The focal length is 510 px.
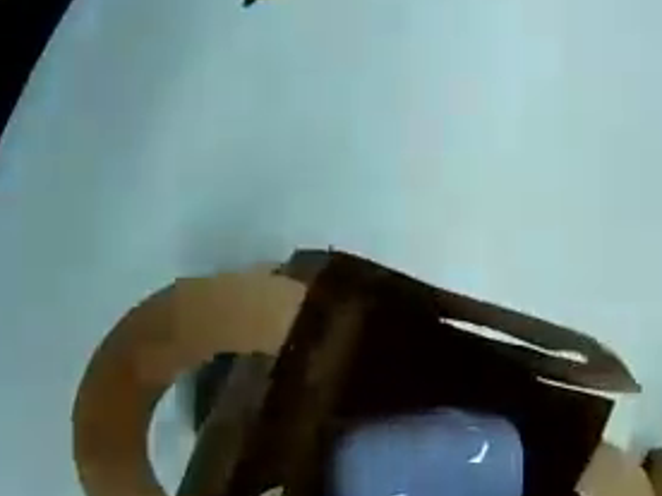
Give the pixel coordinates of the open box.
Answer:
[358,413]

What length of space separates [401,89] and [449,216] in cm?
7.1

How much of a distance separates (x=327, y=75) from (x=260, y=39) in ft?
0.132

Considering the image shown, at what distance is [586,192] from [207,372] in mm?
226

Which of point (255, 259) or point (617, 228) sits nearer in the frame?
point (255, 259)

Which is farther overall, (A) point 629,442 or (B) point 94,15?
(A) point 629,442

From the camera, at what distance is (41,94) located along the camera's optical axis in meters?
0.227

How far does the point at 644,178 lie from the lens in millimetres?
270

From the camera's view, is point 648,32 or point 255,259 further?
point 648,32

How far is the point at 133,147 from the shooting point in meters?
0.232

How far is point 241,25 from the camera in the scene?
0.797 ft

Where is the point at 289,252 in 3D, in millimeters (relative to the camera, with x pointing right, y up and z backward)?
(-20, -2, -238)

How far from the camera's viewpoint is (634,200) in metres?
0.267

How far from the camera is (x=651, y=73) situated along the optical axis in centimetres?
27.7

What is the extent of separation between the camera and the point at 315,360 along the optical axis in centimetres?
10.8

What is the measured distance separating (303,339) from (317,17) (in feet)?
0.651

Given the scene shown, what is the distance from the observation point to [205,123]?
0.237m

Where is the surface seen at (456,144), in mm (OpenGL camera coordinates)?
(64, 54, -253)
